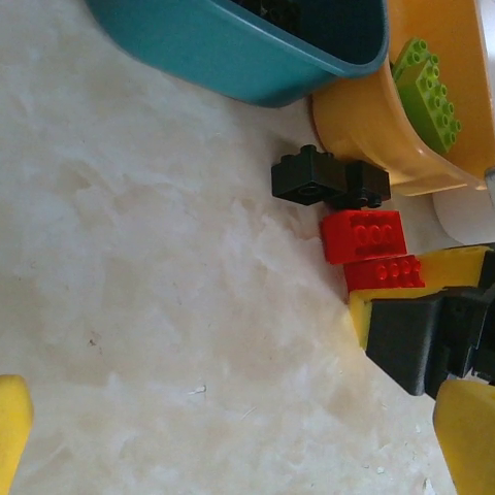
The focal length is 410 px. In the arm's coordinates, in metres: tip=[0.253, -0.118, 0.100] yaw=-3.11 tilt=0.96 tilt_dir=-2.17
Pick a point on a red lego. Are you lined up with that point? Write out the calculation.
Red lego: at (356, 236)
Spot straight below the gripper: (88, 382)
Error right in the picture: about 0.149 m
Error up in the picture: about 0.083 m
Picture right, in the arm's axes = (cos(yaw), sin(yaw)) = (cos(-3.11), sin(-3.11)) = (-1.000, -0.032)
Picture up, in the arm's axes = (-sin(yaw), cos(yaw)) = (0.032, -1.000)
Move = error right * picture right + error up * picture up = 0.149 * (-1.000, -0.032) + 0.083 * (0.032, -1.000) = (-0.146, -0.088) m
New position = tip + move = (0.253, -0.118) + (-0.146, -0.088) = (0.107, -0.206) m
Distance to move = sqrt((-0.146)^2 + (-0.088)^2) = 0.170 m
Lined up (within 0.02 m)? 0.170 >= 0.02, so no
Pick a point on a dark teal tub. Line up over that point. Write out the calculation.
Dark teal tub: at (211, 43)
Spot straight below the gripper: (88, 382)
Error right in the picture: about 0.021 m
Error up in the picture: about 0.140 m
Picture right, in the arm's axes = (cos(yaw), sin(yaw)) = (cos(-3.11), sin(-3.11)) = (-1.000, -0.032)
Picture up, in the arm's axes = (-sin(yaw), cos(yaw)) = (0.032, -1.000)
Move = error right * picture right + error up * picture up = 0.021 * (-1.000, -0.032) + 0.140 * (0.032, -1.000) = (-0.017, -0.141) m
New position = tip + move = (0.253, -0.118) + (-0.017, -0.141) = (0.236, -0.259) m
Distance to move = sqrt((-0.017)^2 + (-0.141)^2) = 0.142 m
Lined up already (within 0.02 m)? 0.142 >= 0.02, so no
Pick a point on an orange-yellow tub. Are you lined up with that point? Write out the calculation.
Orange-yellow tub: at (361, 121)
Spot straight below the gripper: (88, 382)
Error right in the picture: about 0.134 m
Error up in the picture: about 0.149 m
Picture right, in the arm's axes = (cos(yaw), sin(yaw)) = (cos(-3.11), sin(-3.11)) = (-1.000, -0.032)
Picture up, in the arm's axes = (-sin(yaw), cos(yaw)) = (0.032, -1.000)
Move = error right * picture right + error up * picture up = 0.134 * (-1.000, -0.032) + 0.149 * (0.032, -1.000) = (-0.129, -0.153) m
New position = tip + move = (0.253, -0.118) + (-0.129, -0.153) = (0.124, -0.271) m
Distance to move = sqrt((-0.129)^2 + (-0.153)^2) = 0.200 m
Lined up (within 0.02 m)? 0.200 >= 0.02, so no
